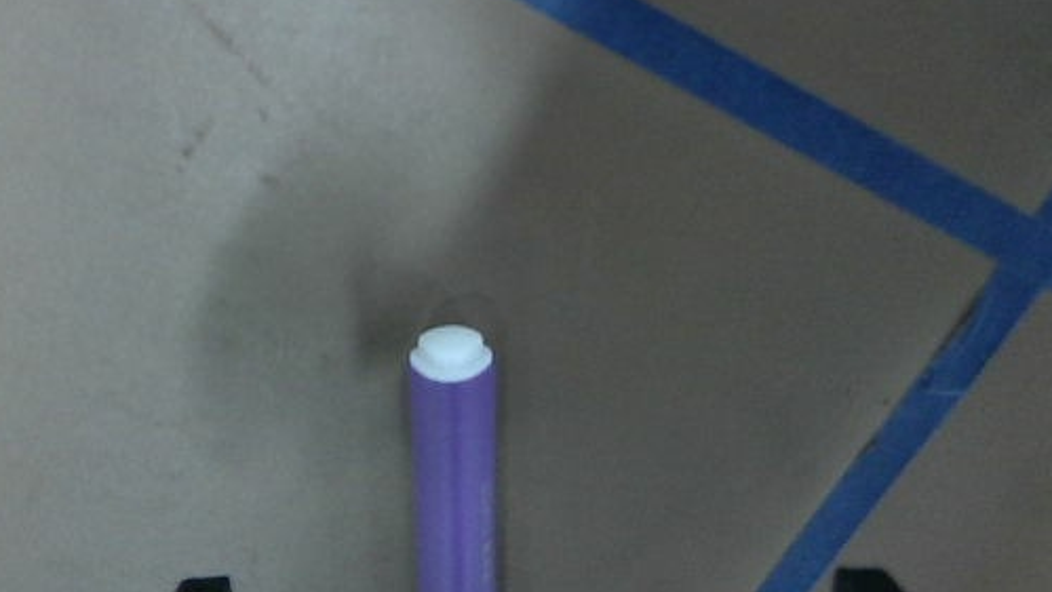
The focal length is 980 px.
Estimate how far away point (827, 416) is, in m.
0.192
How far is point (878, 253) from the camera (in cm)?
18.1
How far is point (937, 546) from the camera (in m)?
0.202
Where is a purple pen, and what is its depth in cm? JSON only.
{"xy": [452, 365], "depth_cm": 17.7}
